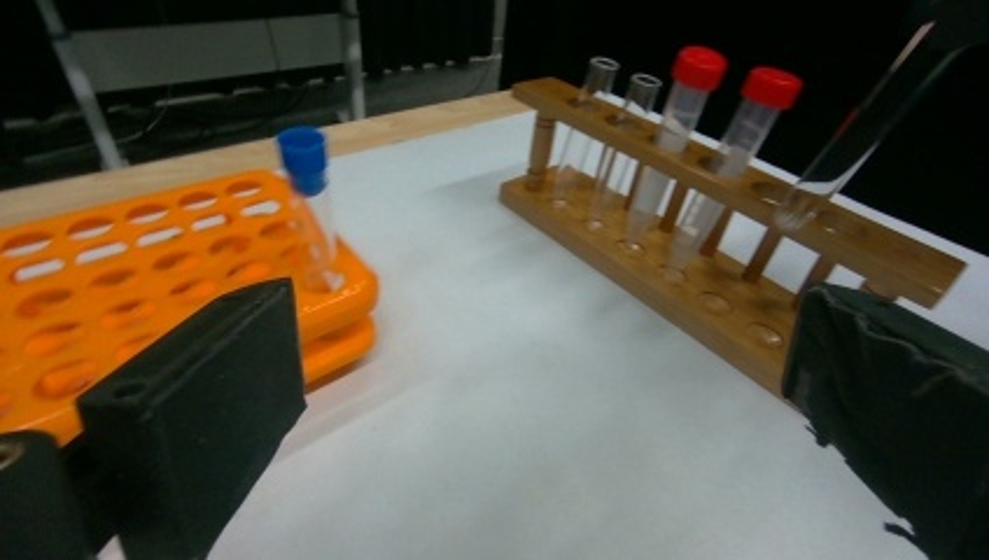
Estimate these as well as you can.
the blue cap major axis length = 2.3 cm.
the blue cap_width = 1.4 cm.
